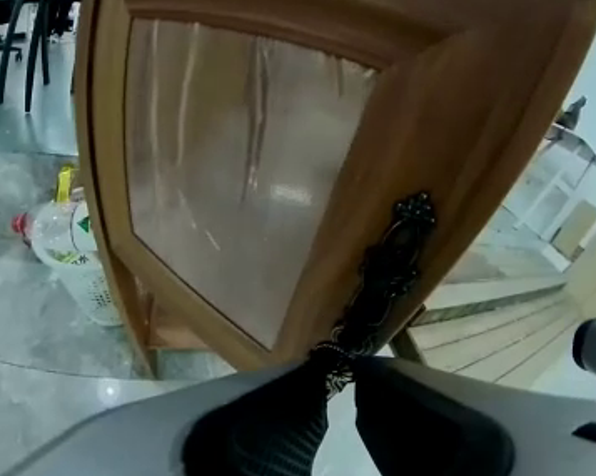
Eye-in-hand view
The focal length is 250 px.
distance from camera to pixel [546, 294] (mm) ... 1090
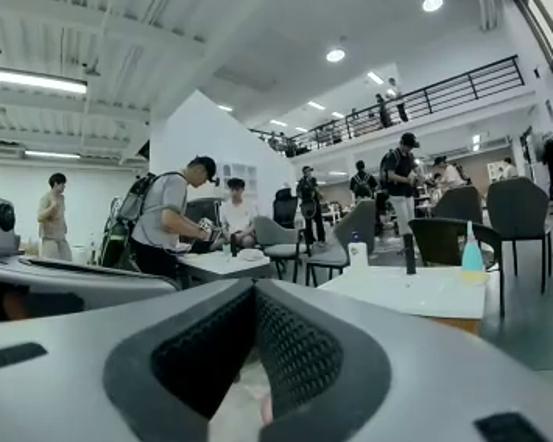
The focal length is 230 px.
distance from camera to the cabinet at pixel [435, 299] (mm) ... 719
